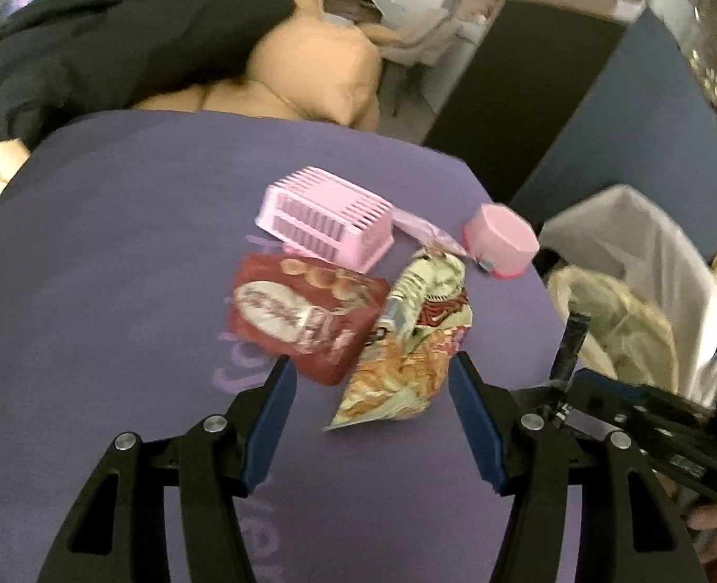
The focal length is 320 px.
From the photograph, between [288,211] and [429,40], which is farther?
[429,40]

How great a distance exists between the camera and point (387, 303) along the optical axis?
0.536ft

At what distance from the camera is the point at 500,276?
0.833 ft

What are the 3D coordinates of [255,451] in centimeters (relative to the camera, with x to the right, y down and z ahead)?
(-2.6, 4.1, 7.1)

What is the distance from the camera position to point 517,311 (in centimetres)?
23.6

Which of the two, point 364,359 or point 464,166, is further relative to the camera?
point 464,166

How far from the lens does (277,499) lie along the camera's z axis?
0.373ft

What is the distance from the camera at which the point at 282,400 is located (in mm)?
97

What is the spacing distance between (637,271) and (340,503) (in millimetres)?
484

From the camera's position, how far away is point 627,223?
0.366 meters

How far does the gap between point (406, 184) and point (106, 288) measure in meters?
0.272

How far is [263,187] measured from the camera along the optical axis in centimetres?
23.7

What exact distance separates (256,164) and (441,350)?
0.710 ft

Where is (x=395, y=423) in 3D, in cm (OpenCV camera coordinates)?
(1.8, 6.7, 15.3)

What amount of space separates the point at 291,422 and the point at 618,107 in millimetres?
532

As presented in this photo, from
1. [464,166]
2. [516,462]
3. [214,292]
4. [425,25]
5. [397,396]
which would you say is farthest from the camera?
[425,25]

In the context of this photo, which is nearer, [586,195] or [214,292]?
[214,292]

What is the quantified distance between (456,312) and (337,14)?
105.85 inches

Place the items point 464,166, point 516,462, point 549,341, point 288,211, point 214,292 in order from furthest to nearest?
1. point 464,166
2. point 549,341
3. point 288,211
4. point 214,292
5. point 516,462

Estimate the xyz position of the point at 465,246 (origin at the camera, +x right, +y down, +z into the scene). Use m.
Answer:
(0.093, -0.039, 0.269)

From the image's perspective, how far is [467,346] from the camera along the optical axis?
19.8cm

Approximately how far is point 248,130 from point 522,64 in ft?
1.664

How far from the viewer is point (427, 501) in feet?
0.427
